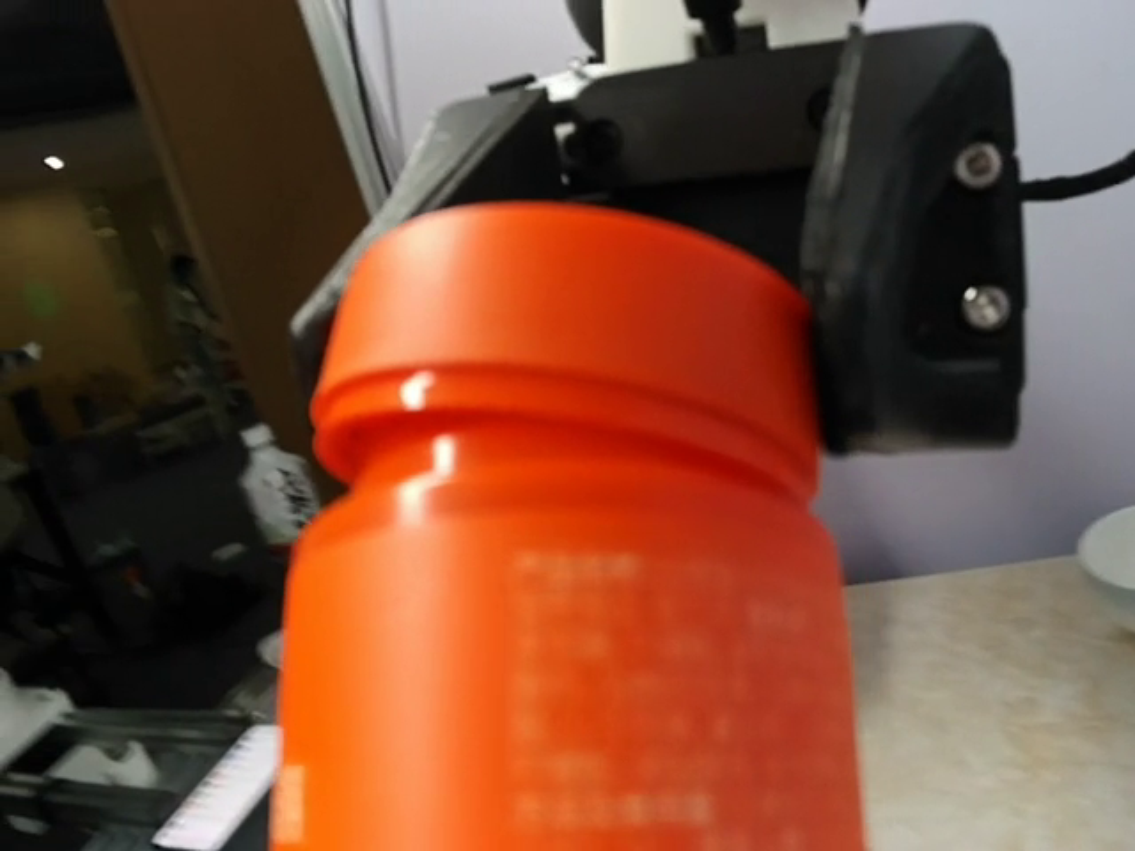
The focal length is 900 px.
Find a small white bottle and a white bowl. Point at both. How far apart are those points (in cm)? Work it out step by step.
Small white bottle: at (277, 486), depth ≈ 93.3 cm
White bowl: at (1105, 550), depth ≈ 57.0 cm
Gap in the image plane ≈ 67.9 cm
Depth gap = 93.3 - 57.0 = 36.3 cm
Straight-line distance = √(gap in the image plane² + depth gap²) = √(67.9² + 36.3²) = 77.0 cm
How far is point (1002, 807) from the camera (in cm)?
46.3
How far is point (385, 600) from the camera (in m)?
0.066
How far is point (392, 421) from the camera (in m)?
0.073
